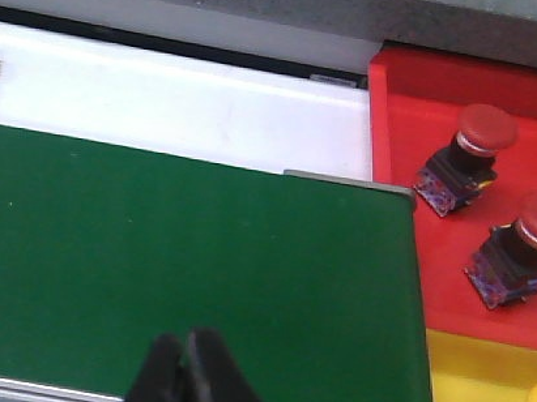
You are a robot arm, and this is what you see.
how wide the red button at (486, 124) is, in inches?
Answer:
1.4 in.
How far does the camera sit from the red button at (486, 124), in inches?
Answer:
16.0 in.
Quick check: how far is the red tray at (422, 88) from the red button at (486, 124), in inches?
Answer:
4.9 in.
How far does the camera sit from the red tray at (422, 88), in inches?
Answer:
20.5 in.
